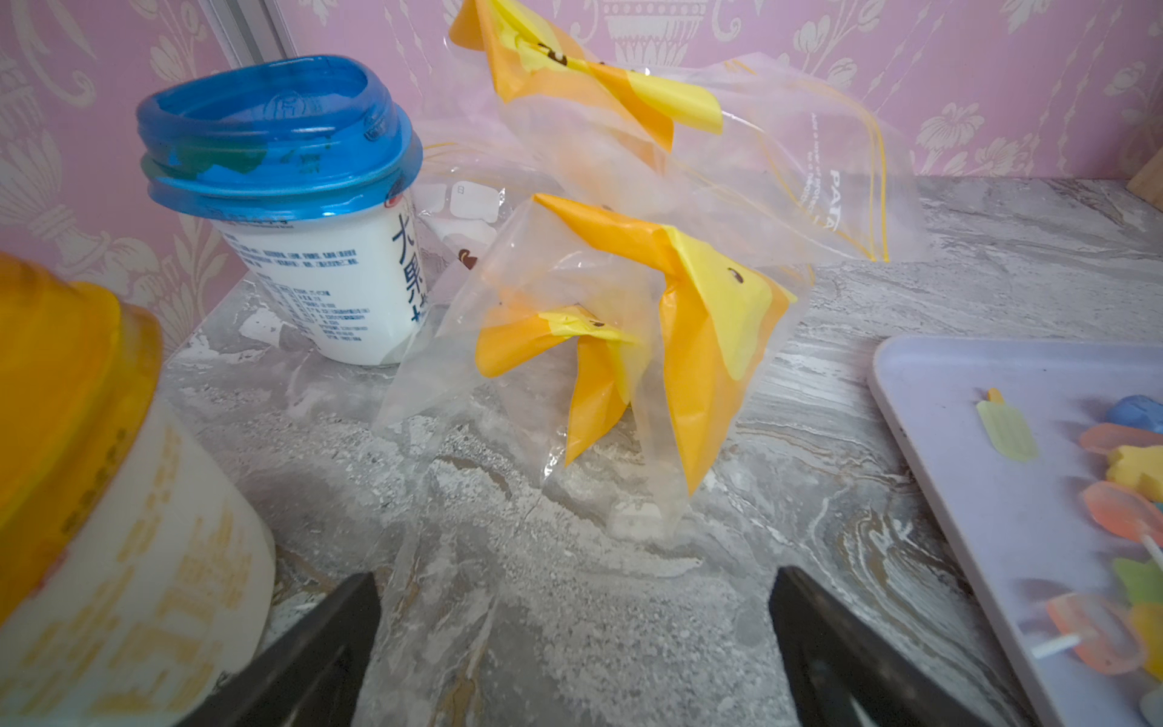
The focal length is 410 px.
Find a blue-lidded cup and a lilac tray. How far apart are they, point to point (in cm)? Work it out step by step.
Blue-lidded cup: at (284, 149), depth ≈ 13.9 cm
Lilac tray: at (1031, 549), depth ≈ 15.4 cm
Difference in the image plane ≈ 30.3 cm
Depth difference = 15.4 - 13.9 = 1.5 cm
Straight-line distance = √(difference in the image plane² + depth difference²) = √(30.3² + 1.5²) = 30.3 cm
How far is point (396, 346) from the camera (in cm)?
20.8
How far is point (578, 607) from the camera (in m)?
0.146
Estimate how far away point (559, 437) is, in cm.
18.9
